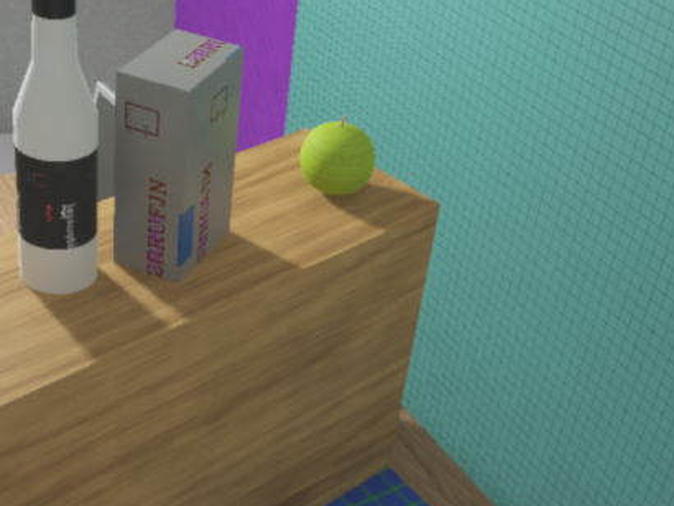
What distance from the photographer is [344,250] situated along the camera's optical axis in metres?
1.028

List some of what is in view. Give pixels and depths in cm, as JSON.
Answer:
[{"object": "bottle", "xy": [56, 151], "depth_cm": 86.2}, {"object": "box", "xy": [175, 153], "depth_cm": 89.9}]

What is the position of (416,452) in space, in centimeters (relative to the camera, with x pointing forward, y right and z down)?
(130.2, 8.6, 21.4)

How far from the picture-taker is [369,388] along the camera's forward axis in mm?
1168

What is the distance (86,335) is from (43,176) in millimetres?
119

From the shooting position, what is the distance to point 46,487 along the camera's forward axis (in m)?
0.886

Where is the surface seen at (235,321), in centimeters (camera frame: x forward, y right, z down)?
(96.2, -8.0, 5.4)

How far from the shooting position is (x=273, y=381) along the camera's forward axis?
3.418ft

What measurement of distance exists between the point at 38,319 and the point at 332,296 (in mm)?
265

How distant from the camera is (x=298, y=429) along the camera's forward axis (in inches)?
43.63

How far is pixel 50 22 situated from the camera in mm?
827

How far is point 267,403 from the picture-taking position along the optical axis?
1.050 meters

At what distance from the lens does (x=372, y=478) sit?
1.256m
